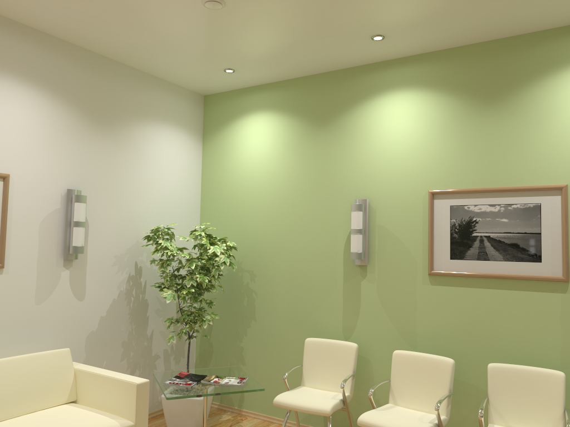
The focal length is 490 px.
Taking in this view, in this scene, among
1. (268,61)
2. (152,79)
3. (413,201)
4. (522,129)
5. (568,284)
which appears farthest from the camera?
(152,79)

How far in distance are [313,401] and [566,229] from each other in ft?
7.37

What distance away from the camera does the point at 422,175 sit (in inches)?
162

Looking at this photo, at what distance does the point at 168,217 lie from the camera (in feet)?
16.5

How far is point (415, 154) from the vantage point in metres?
4.16

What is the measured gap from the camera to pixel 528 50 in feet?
12.3

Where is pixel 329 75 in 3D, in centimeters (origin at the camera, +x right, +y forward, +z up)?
(42, 467, 130)

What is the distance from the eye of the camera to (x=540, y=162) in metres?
3.65

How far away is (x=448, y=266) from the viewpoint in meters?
3.95

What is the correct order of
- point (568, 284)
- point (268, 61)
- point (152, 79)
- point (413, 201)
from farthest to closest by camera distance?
point (152, 79) > point (268, 61) > point (413, 201) > point (568, 284)

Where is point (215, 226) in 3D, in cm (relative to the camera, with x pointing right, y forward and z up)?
(-74, 529, -14)

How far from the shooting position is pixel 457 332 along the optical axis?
3.88 m

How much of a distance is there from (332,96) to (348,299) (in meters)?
1.89

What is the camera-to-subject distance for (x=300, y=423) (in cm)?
458

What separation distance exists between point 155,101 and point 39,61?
1202 mm

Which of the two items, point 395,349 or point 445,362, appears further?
point 395,349

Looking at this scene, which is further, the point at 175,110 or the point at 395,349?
the point at 175,110

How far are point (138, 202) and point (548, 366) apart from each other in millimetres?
3688

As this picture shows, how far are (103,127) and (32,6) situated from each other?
1146 mm

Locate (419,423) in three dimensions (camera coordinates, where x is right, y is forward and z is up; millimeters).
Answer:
(918, 3357, -1433)

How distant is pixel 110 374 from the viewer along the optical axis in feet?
11.6

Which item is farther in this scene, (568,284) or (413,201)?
(413,201)

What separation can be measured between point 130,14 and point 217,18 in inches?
25.0
